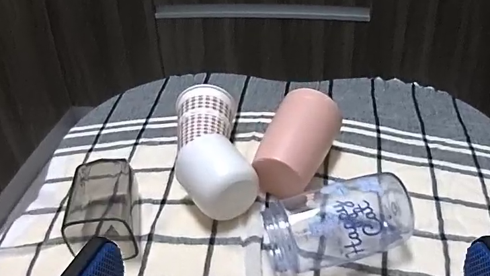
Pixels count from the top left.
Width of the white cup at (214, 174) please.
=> Width-wise, the white cup at (214, 174) comes in at 65 mm.
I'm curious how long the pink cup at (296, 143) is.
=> The length of the pink cup at (296, 143) is about 124 mm.
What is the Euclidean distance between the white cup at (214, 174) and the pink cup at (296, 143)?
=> The Euclidean distance from the white cup at (214, 174) to the pink cup at (296, 143) measures 88 mm.
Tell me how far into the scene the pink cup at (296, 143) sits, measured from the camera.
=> In camera coordinates, the pink cup at (296, 143) has a depth of 412 mm.
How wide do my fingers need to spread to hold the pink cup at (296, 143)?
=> In reality, the pink cup at (296, 143) is 66 mm wide.
